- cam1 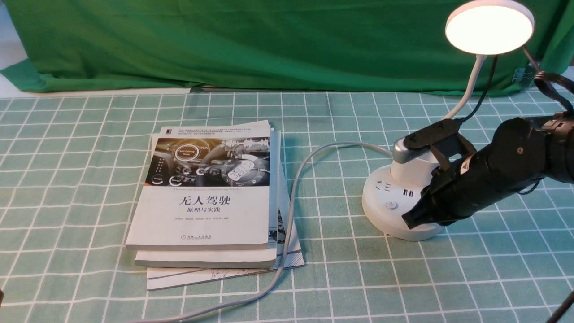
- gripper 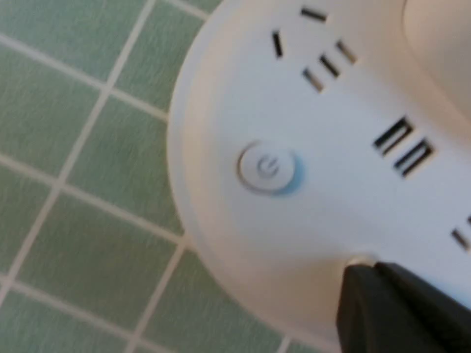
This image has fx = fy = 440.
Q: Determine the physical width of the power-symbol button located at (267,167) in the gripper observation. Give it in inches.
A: About 0.6 inches
